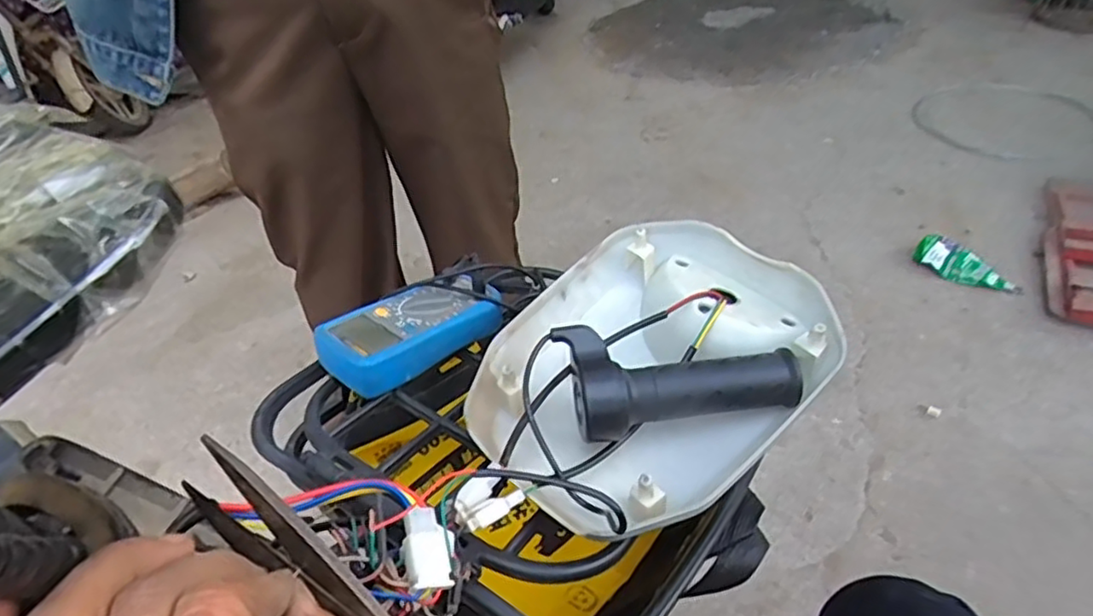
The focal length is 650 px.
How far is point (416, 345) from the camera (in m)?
0.471
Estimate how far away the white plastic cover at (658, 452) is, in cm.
43.0
